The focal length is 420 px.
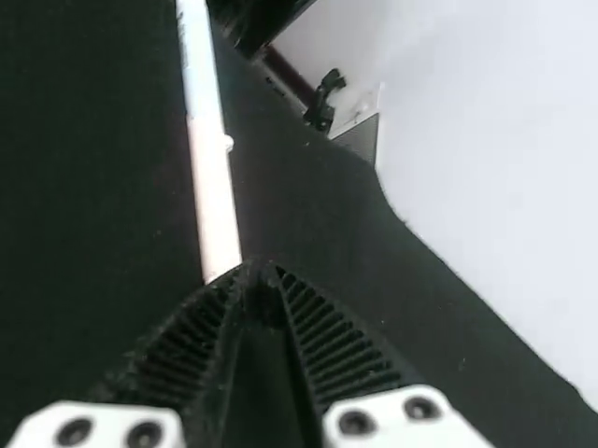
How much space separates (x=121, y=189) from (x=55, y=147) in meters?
0.020

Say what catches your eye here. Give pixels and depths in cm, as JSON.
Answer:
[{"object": "slim white stick", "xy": [207, 140], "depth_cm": 14.8}, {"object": "white wall", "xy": [486, 140], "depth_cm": 77.8}]

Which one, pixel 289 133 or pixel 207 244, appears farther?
pixel 289 133

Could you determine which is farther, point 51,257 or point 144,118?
point 144,118

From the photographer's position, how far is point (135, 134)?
133 mm

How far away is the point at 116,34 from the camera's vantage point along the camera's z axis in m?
0.142

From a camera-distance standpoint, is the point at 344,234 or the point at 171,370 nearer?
the point at 171,370

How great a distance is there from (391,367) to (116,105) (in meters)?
0.109

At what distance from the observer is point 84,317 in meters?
0.104

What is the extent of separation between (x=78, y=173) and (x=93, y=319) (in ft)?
0.132

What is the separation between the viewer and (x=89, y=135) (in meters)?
0.123

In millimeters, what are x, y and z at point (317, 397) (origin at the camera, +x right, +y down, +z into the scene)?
(5, 36, 85)

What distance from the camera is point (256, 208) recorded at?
0.157 meters

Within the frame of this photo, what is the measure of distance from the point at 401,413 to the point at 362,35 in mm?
1384

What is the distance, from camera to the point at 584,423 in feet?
0.987

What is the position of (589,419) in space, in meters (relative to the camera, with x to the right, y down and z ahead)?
(0.218, 0.149, 0.311)

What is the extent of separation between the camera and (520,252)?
630 millimetres

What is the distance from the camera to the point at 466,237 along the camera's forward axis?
2.332 feet
